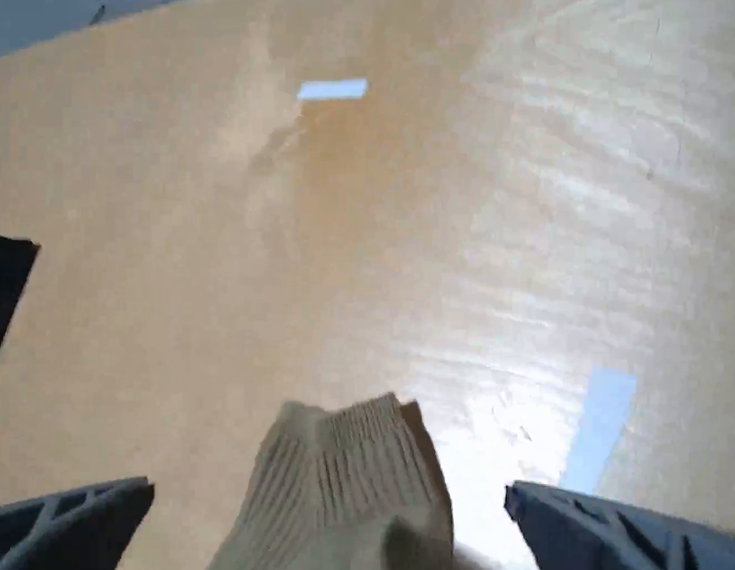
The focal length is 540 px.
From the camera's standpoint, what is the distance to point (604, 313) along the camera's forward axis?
0.18m

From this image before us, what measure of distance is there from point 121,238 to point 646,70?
299mm

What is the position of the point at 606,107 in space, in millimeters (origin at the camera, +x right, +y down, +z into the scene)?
(95, -71, 215)

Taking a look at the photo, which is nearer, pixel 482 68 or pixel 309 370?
pixel 309 370

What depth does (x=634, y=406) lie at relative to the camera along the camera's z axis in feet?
0.55

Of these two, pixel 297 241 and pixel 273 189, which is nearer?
pixel 297 241

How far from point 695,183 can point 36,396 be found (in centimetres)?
36.7

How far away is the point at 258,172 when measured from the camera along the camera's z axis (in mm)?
295

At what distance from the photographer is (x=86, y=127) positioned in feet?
1.37

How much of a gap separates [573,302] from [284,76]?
8.59 inches

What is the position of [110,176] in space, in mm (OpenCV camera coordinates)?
(-181, -80, 369)

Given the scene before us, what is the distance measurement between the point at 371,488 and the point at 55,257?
303mm

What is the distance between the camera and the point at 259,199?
0.939 ft

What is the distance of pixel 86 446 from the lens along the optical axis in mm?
276

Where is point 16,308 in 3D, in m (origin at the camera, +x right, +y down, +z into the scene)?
(-0.256, 0.015, 0.364)

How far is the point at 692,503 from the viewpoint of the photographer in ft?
0.49

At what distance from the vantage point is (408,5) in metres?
0.29

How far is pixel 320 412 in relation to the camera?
215 millimetres

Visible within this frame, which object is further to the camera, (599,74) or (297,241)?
(297,241)

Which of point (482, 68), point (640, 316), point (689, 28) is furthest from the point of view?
point (482, 68)

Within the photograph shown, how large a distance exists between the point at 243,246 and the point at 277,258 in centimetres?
2.7

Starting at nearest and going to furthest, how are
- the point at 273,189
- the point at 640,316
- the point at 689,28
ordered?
the point at 640,316 → the point at 689,28 → the point at 273,189

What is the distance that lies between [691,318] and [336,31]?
0.24 m
